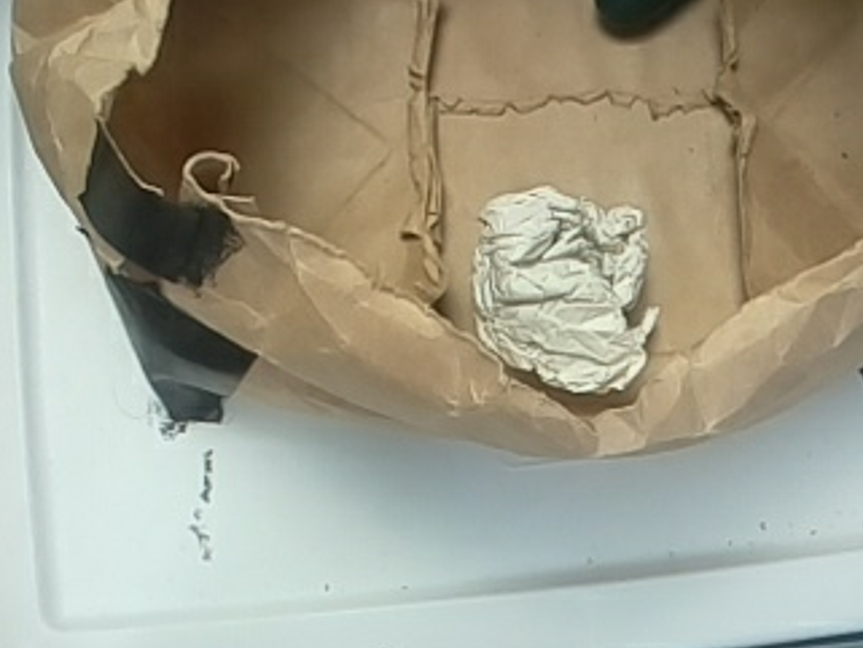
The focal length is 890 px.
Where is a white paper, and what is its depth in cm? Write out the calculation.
Location: (565, 291)
Endpoints: (470, 277), (635, 300)
Apparent size = sqrt((635 - 470)^2 + (300 - 277)^2) = 167 px
Actual size ≈ 5.0 cm
Distance = focal length * actual size / apparent size = 890 * 5.0 / 167 = 26.6 cm
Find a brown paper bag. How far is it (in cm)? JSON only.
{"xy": [81, 4], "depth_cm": 20.3}
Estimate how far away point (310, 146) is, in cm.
30.2
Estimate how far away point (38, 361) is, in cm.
30.0
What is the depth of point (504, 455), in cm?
29.0
